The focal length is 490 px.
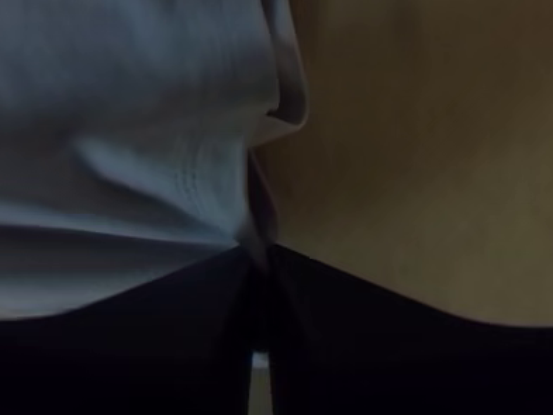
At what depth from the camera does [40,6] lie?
5.78 inches

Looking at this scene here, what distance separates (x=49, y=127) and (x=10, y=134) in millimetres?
17

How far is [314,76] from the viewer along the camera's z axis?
150 mm

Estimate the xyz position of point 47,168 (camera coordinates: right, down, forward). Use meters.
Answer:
(-0.079, -0.012, 0.153)

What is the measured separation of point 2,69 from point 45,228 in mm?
61

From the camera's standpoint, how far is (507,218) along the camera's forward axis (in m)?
0.16

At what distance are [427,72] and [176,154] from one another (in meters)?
0.09

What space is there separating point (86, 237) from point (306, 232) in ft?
0.25

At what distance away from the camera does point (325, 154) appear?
15.6 centimetres

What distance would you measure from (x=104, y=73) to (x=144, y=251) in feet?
0.20

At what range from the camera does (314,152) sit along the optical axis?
15.6 centimetres

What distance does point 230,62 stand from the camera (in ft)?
0.48

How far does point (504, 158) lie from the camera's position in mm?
154

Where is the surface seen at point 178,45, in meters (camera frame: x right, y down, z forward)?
(-0.032, -0.052, 0.148)

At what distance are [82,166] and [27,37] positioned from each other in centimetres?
5.3

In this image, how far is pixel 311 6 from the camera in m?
0.14

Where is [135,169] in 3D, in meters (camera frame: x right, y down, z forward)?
(-0.045, -0.011, 0.149)

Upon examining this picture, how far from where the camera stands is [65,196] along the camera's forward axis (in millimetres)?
154
